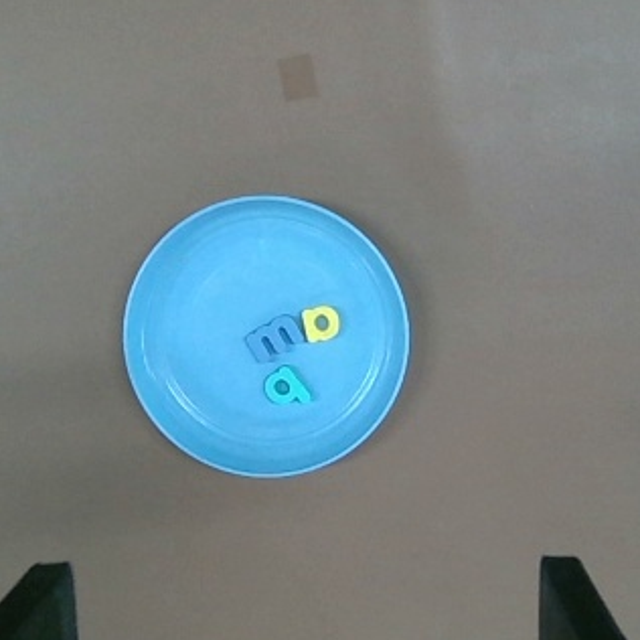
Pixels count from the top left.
<question>The blue plate width? Give it in inches. Answer in JSON.</question>
<answer>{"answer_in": 7.9}</answer>
<question>Need depth of the blue plate from the camera. Give it in inches. Answer in JSON.</question>
<answer>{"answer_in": 22.3}</answer>
